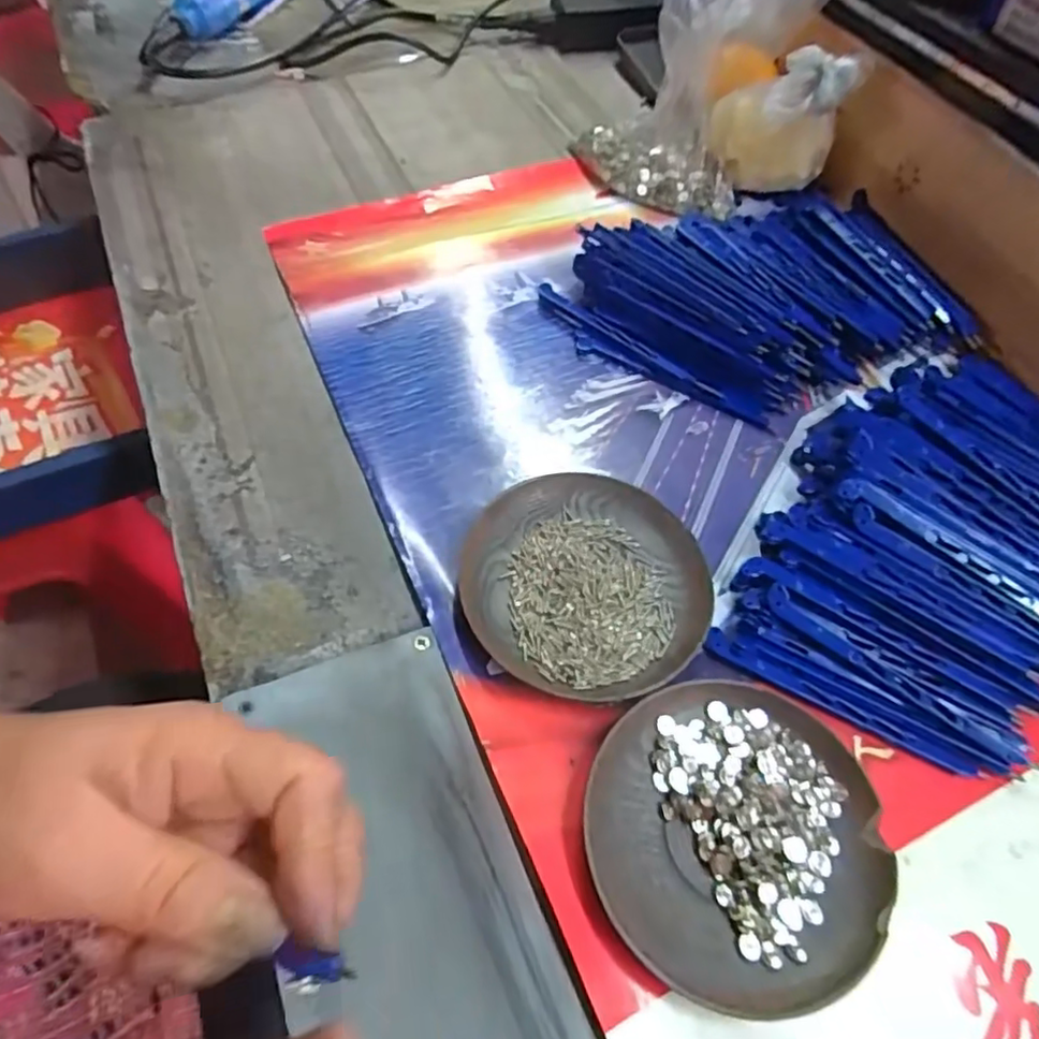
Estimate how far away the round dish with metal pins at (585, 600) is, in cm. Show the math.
Edge pixels: (457, 586), (712, 586)
Real size ≈ 12.4 cm
Size in pixels = 712 - 457 = 255 px
Focal length ≈ 670 px
Depth = focal length · real size / size in pixels = 670 · 12.4 / 255 = 32.6 cm
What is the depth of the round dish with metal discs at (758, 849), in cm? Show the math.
Edge pixels: (738, 682), (738, 1018)
Real size ≈ 13.2 cm
Size in pixels = 1018 - 682 = 336 px
Depth = focal length · real size / size in pixels = 670 · 13.2 / 336 = 26.3 cm
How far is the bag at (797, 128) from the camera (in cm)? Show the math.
Edge pixels: (714, 70), (868, 69)
Real size ≈ 10.4 cm
Size in pixels = √((868 - 714)² + (70 - 69)²) = 154 px
Depth = focal length · real size / size in pixels = 670 · 10.4 / 154 = 45.2 cm
